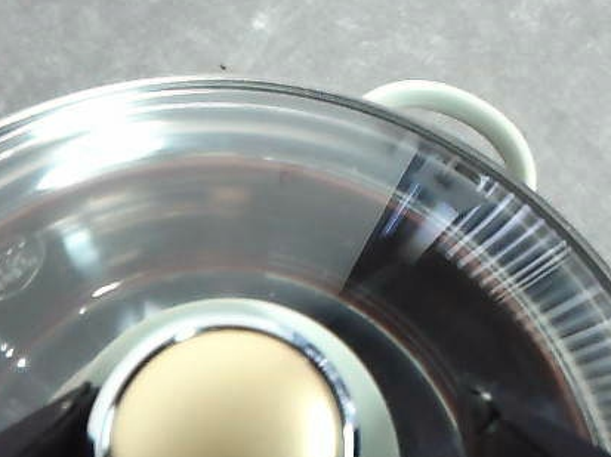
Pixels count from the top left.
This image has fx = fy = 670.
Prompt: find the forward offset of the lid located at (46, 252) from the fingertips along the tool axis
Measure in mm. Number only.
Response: 87

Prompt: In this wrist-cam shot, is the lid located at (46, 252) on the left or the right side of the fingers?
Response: left

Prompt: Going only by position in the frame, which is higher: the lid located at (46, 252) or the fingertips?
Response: the lid located at (46, 252)

